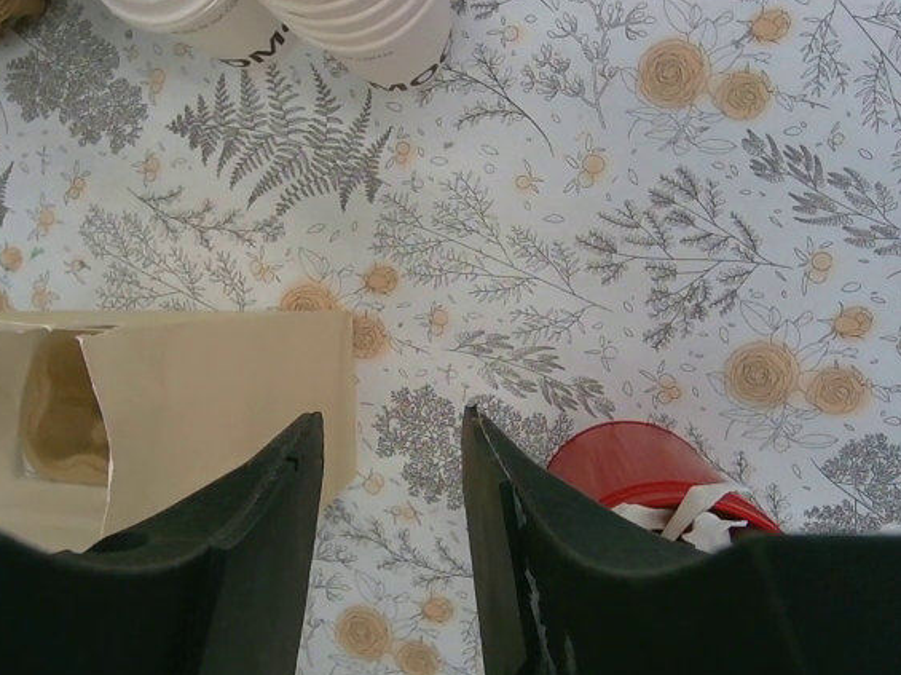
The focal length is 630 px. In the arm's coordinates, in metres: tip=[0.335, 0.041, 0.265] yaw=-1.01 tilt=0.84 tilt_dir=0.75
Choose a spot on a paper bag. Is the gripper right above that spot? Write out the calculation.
Paper bag: pixel (196, 390)
Going straight down, the gripper lands at: (479, 357)
Error right in the picture ≈ -0.069 m
Error up in the picture ≈ 0.002 m
Picture right, in the arm's axes = (cos(yaw), sin(yaw)) = (cos(-1.01), sin(-1.01)) = (0.532, -0.847)
Picture up, in the arm's axes = (-sin(yaw), cos(yaw)) = (0.847, 0.532)
Move = error right × picture right + error up × picture up = -0.069 × (0.532, -0.847) + 0.002 × (0.847, 0.532) = (-0.035, 0.060) m
New position = tip + move = (0.335, 0.041) + (-0.035, 0.060) = (0.300, 0.101) m
Distance to move = √((-0.035)² + 0.060²) = 0.069 m
Lined up (within 0.02 m)? 0.069 ≥ 0.02, so no
